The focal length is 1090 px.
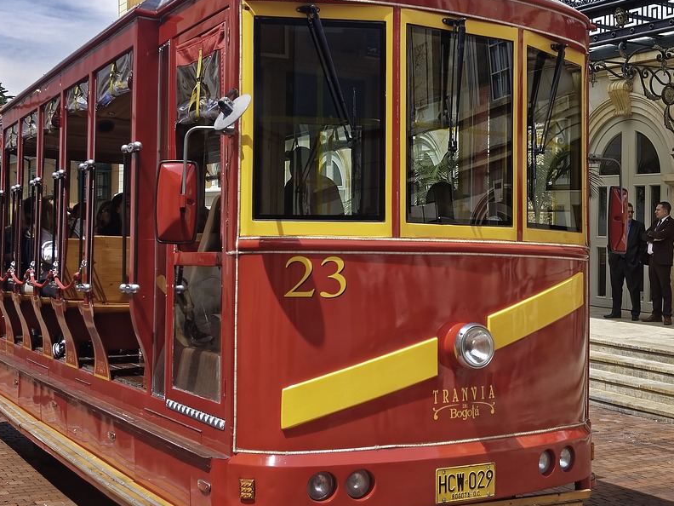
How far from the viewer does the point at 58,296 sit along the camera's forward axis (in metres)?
8.25

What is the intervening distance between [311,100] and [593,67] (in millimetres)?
12893

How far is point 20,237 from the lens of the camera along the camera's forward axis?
9797 millimetres

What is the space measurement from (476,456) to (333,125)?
1788 mm

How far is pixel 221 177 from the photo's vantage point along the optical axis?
537cm

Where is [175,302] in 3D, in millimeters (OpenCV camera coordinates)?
(-888, 276, 6093)

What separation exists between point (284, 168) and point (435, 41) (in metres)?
1.01

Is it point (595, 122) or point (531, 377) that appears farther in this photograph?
point (595, 122)

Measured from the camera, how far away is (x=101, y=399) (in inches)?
288

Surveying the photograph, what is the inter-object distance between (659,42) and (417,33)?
37.9 ft

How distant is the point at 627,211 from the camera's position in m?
6.79

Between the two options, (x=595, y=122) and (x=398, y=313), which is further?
(x=595, y=122)

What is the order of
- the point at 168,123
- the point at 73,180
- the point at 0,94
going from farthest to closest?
the point at 0,94
the point at 73,180
the point at 168,123

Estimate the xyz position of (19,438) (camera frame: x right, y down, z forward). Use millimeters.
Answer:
(-3021, 1765, 10604)

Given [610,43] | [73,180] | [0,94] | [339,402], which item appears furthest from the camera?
[0,94]

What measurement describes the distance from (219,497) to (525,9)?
2945mm

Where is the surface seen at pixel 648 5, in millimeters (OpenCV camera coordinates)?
(4487, -3564, 15437)

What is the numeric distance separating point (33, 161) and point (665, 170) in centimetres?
1065

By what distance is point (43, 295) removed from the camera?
28.3 ft

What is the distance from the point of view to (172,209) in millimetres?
5255

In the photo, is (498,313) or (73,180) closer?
(498,313)

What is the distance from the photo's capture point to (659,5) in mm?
15557

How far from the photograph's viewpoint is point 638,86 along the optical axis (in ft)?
56.9
